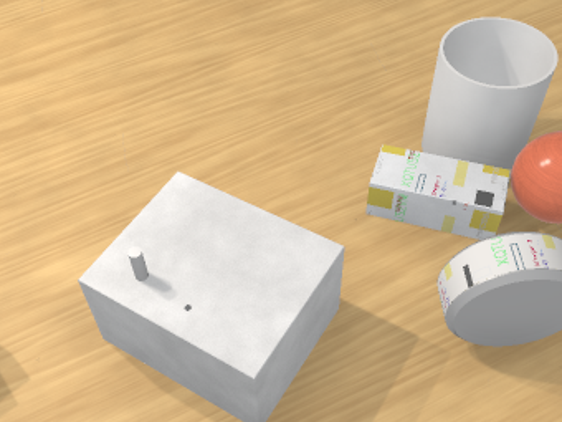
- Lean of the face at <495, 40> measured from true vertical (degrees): 0°
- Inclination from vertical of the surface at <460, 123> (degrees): 0°
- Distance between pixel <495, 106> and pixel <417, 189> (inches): 3.0 inches
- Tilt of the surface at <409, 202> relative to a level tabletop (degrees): 90°
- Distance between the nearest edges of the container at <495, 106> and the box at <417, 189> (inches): 0.5 inches
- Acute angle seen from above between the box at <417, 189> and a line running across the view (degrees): 18°
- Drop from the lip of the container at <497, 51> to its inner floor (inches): 3.6 inches
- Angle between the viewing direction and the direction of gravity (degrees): 40°
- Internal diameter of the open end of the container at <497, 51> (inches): 3.0 inches
